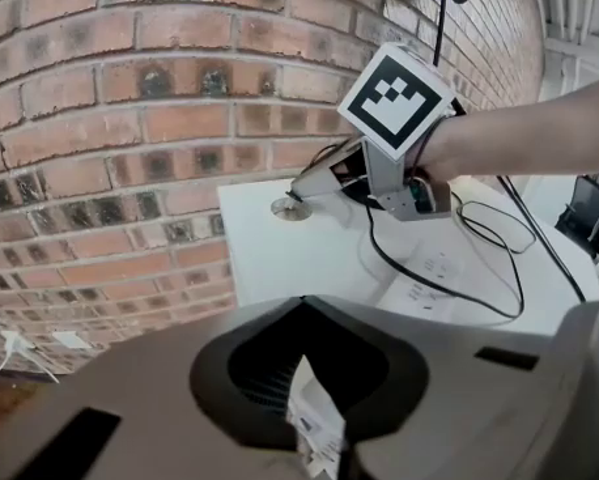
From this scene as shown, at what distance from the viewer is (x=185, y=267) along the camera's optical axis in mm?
364

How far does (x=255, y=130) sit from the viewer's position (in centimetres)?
26.1

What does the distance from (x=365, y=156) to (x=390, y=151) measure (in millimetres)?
21

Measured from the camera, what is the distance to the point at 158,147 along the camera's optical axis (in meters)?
0.213

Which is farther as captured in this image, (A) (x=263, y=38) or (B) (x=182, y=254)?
(B) (x=182, y=254)

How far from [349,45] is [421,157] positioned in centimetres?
25.4

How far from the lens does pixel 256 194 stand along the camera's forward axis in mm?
290

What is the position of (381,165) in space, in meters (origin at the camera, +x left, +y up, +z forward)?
(-0.068, 0.059, 0.147)

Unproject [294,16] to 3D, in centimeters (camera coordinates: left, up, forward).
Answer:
(0.6, 30.0, 16.3)

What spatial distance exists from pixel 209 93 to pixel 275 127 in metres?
0.110

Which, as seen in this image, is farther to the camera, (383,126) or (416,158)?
(416,158)

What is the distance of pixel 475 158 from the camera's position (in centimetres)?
12.4

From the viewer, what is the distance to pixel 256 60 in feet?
0.630

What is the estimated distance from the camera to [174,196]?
27.0 cm

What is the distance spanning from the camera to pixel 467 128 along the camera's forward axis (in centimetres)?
11.3

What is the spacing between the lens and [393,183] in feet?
0.508

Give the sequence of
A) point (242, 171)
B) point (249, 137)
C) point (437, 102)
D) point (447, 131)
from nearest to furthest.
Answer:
point (437, 102)
point (447, 131)
point (249, 137)
point (242, 171)

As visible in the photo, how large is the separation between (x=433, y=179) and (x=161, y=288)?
0.494m

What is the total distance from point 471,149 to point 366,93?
0.328 feet

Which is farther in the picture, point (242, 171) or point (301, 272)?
point (242, 171)

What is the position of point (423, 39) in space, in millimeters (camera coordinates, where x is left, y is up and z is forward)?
(-281, 422, 249)

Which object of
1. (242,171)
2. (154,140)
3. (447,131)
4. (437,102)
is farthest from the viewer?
(242,171)

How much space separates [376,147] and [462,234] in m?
0.261
